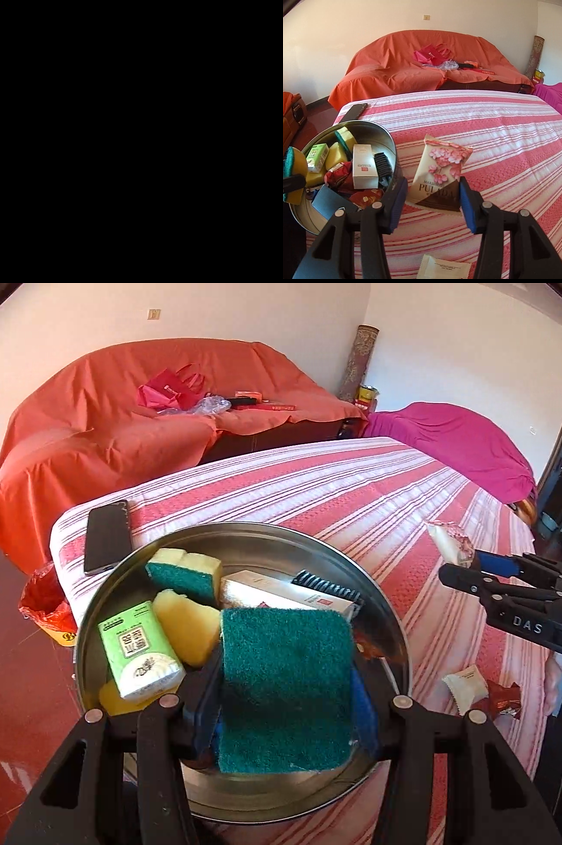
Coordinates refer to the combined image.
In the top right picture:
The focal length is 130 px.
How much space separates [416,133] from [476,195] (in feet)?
0.903

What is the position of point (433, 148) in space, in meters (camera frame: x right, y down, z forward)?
(0.010, 0.009, 0.127)

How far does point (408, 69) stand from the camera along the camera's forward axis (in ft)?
3.617

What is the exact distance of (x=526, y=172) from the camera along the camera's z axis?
0.787 feet

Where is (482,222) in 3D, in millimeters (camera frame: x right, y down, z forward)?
(35, 49, 60)

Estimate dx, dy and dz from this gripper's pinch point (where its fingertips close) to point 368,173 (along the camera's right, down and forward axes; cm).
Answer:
(-9.5, 0.7, 6.2)

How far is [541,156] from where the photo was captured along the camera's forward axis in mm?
273

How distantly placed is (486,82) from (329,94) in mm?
2112

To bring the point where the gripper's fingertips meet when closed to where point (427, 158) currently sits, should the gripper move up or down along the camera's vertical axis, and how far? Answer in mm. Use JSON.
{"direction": "up", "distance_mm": 27}

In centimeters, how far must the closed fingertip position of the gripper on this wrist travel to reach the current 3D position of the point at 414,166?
14.8

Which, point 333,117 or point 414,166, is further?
point 333,117

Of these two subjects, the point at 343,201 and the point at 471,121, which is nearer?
the point at 343,201

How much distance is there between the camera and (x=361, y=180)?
182 mm

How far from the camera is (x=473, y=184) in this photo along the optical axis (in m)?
0.234

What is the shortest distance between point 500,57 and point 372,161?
2134mm

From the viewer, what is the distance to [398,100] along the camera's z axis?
50.3cm

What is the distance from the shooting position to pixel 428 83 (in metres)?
0.960

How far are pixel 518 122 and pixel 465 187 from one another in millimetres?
452

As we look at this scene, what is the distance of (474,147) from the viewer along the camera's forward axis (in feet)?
1.012

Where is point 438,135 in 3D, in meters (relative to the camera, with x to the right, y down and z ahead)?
(0.042, -0.011, 0.341)

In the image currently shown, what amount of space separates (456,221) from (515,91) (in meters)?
1.616

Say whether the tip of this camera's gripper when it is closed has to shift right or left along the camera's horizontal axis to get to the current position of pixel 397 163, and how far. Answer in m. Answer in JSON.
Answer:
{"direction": "left", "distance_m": 0.050}

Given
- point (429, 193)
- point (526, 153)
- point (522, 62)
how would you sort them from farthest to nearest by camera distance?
point (522, 62)
point (526, 153)
point (429, 193)

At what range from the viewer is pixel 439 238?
6.40 inches

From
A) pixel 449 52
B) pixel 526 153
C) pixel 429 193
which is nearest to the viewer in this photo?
pixel 429 193

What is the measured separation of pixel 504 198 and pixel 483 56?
1838 millimetres

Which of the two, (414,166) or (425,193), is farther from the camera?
(414,166)
